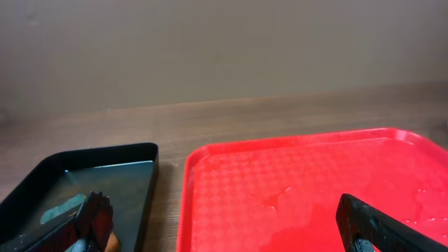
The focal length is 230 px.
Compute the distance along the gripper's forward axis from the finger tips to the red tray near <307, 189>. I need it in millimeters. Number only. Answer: 177
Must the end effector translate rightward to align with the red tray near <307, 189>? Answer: yes
